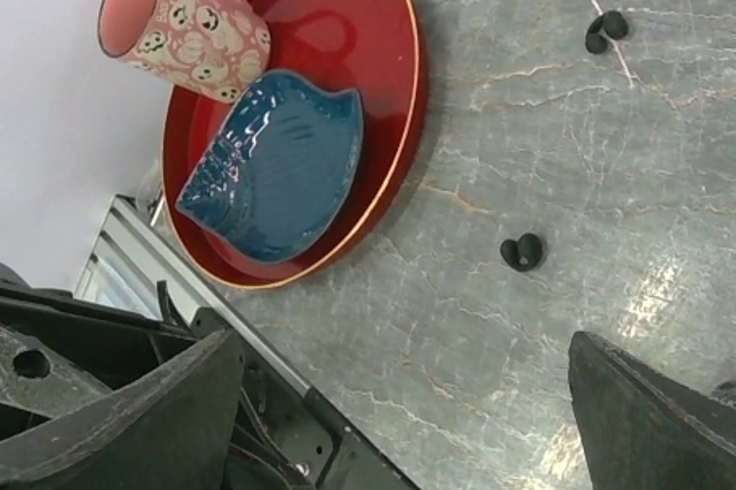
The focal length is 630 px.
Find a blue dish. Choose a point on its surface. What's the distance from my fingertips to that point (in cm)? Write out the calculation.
Where the fingertips would meet: at (404, 345), depth ≈ 14.9 cm
Blue dish: at (270, 183), depth ≈ 52.5 cm
Forward = object depth − fingertip depth = 52.5 − 14.9 = 37.6 cm
Right of the fingertips ≈ -11.6 cm
Down from the fingertips ≈ -8.1 cm
Straight-line distance = √(forward² + right² + down²) = √(37.6² + (-11.6)² + (-8.1)²) = 40.2 cm
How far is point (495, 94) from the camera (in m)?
0.430
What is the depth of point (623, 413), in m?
0.111
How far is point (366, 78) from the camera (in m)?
0.499
